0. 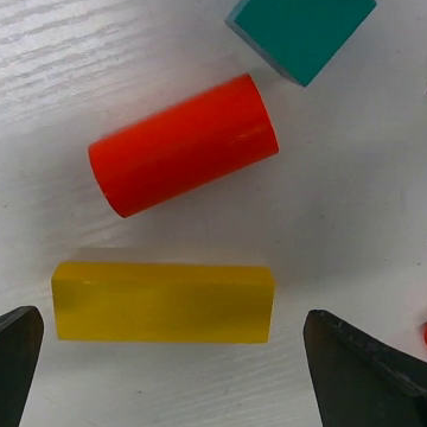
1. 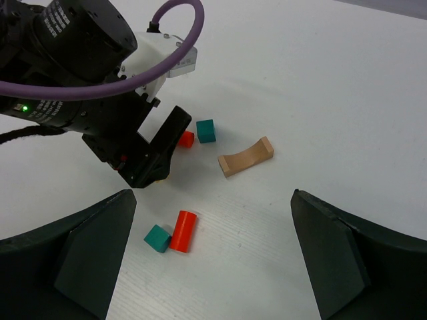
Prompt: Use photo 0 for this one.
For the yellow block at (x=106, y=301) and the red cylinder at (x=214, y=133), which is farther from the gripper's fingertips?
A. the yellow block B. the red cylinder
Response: B.

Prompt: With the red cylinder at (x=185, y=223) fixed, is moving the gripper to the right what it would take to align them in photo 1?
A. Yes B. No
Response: B.

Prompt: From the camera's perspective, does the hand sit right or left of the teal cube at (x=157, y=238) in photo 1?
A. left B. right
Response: B.

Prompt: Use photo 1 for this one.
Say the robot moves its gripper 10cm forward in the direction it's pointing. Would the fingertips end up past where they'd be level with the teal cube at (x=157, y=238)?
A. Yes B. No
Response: A.

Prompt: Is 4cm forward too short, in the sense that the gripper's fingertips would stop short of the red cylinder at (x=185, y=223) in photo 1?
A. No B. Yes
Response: B.

